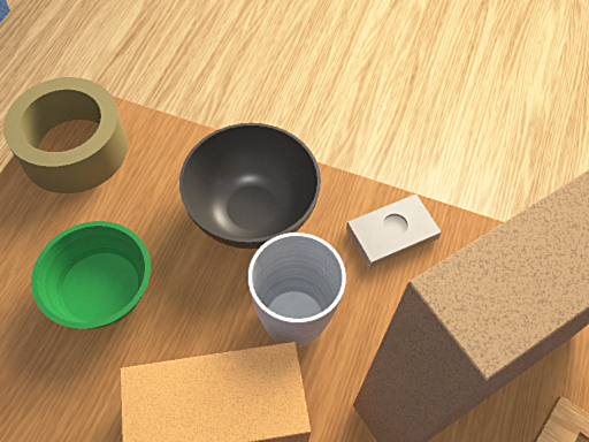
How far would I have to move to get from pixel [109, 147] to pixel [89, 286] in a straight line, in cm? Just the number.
13.4
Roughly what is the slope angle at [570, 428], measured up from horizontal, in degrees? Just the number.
0
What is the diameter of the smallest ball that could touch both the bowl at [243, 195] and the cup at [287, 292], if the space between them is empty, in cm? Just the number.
2.1
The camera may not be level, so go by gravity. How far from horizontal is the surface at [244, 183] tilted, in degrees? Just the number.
9
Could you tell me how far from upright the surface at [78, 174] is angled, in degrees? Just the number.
0
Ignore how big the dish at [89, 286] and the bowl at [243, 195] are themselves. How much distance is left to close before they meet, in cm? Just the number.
4.6
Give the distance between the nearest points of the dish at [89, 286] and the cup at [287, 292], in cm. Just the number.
9.3
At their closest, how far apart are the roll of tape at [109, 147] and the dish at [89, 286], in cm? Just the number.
5.9
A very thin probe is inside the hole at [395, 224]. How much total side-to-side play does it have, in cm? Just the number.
2.4
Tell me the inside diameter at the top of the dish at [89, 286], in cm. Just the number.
9.1
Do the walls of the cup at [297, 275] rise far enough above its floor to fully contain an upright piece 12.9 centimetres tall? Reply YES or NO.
NO
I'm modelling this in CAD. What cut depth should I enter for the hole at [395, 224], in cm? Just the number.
0.4
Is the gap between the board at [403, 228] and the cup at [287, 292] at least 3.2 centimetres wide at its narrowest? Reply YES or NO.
YES
